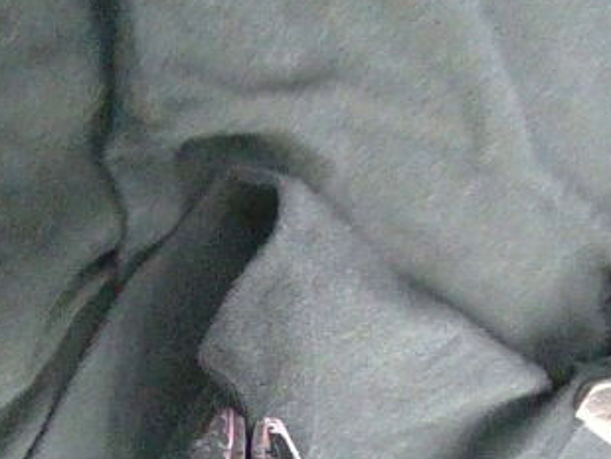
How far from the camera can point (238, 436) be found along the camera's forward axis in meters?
0.124

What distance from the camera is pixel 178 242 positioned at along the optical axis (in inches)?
6.47

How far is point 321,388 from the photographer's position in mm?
206

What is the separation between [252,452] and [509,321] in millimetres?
175

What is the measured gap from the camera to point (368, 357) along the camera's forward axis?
21.6cm

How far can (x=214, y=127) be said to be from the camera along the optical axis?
0.532 feet

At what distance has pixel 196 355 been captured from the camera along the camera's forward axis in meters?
0.171

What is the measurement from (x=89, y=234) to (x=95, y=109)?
0.024 metres

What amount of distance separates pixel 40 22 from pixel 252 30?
1.76 inches

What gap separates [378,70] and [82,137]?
0.252 feet

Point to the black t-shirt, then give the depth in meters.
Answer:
[416,145], 0.208 meters

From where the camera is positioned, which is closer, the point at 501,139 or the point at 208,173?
the point at 208,173

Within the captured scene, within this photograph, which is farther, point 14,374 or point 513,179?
point 513,179

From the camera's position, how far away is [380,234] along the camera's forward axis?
0.212 meters

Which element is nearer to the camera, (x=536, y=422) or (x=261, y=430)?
(x=261, y=430)

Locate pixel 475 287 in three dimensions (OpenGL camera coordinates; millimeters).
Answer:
(54, -19, -251)

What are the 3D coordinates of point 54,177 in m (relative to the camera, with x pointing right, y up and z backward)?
(-0.047, 0.010, -0.145)

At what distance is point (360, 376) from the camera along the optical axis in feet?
0.711
